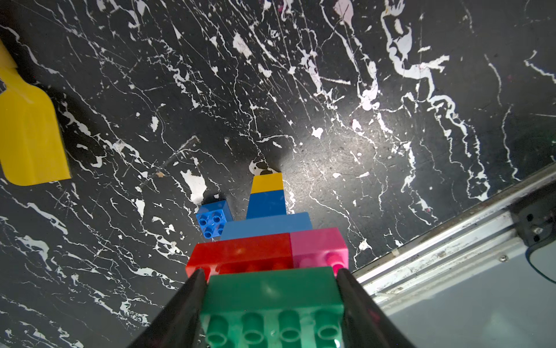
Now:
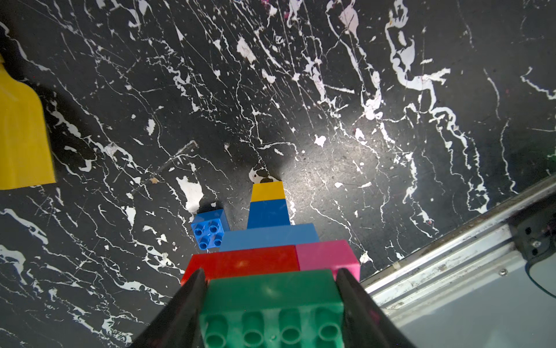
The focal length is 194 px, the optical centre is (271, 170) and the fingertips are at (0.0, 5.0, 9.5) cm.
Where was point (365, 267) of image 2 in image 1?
[364, 254]
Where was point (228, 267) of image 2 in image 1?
[229, 255]
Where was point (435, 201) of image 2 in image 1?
[434, 190]
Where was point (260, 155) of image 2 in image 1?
[259, 148]
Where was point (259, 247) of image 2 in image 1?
[257, 236]
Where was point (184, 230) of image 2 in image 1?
[190, 221]
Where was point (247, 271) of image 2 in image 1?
[246, 263]
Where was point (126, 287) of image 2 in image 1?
[140, 273]
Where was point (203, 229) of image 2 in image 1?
[207, 219]
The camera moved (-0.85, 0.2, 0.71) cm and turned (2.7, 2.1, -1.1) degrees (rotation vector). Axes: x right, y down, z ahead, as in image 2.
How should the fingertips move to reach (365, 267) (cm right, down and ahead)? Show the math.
Match in image 1: (364, 254)
Lens distortion: small
Without the rotation = (364, 254) rotated by (-2.7, -2.1, 1.1) degrees = (356, 265)
Disparity in x = 356 - 365 = -9 px, too small to triangulate
Estimated depth ~ 24.8 cm
Right of the camera ~ 12.0 cm
Down from the camera ~ 11.6 cm
Offset = (right, down, depth) - fingertips = (12.0, 11.6, 24.8) - (0.0, 5.0, 9.5) = (12.0, 6.6, 15.3) cm
Would the fingertips close on that exact spot? no
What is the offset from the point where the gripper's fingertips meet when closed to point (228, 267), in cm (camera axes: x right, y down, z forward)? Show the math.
Match in image 1: (229, 255)
Lens distortion: small
Without the rotation = (229, 255) rotated by (-2.7, -2.1, 1.1) degrees = (219, 266)
Disparity in x = 219 - 228 = -9 px, too small to triangulate
Estimated depth ~ 10.2 cm
Right of the camera ~ -2.3 cm
Down from the camera ~ 4.8 cm
Offset = (right, down, depth) - fingertips = (-2.3, 4.8, 10.2) - (0.0, 5.0, 9.5) = (-2.3, -0.2, 0.7) cm
Would the fingertips close on that exact spot? maybe
